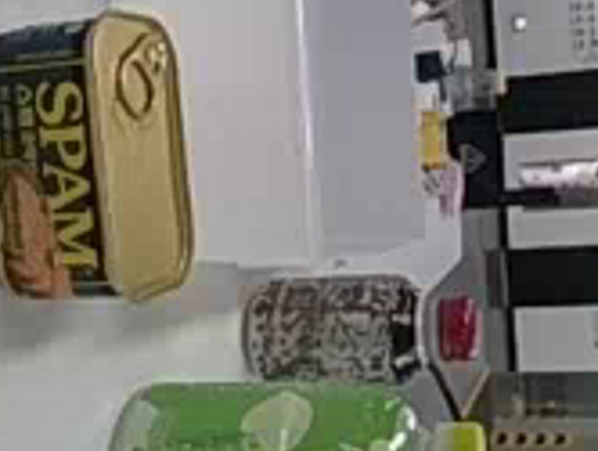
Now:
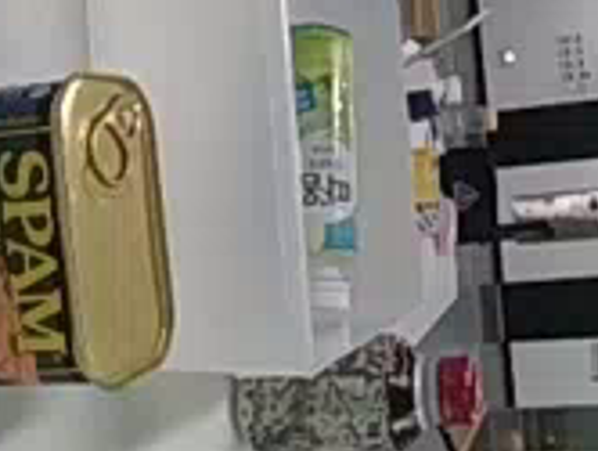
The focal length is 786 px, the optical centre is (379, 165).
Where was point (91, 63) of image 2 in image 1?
[122, 1]
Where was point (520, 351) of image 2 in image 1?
[523, 317]
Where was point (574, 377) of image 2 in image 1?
[576, 343]
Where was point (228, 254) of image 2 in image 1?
[244, 188]
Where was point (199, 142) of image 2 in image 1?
[218, 83]
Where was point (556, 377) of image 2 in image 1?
[558, 343]
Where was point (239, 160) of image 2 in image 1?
[255, 100]
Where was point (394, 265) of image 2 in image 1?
[399, 213]
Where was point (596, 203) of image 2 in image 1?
out of view
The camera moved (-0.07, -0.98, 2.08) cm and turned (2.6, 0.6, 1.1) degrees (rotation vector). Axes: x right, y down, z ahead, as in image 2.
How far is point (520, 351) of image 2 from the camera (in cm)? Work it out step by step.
Same point in image 1: (523, 317)
Lens distortion: small
Without the rotation = (523, 317) rotated by (-2.6, -0.6, -1.1) degrees = (519, 351)
Parallax in x = 519 − 520 = -1 px, too small to triangulate
Depth by eye ≈ 994.1 cm
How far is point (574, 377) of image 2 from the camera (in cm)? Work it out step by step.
Same point in image 1: (576, 343)
Lens distortion: small
Without the rotation = (576, 343) rotated by (-2.6, -0.6, -1.1) degrees = (573, 377)
Parallax in x = 573 − 574 = -1 px, too small to triangulate
Depth by eye ≈ 981.4 cm
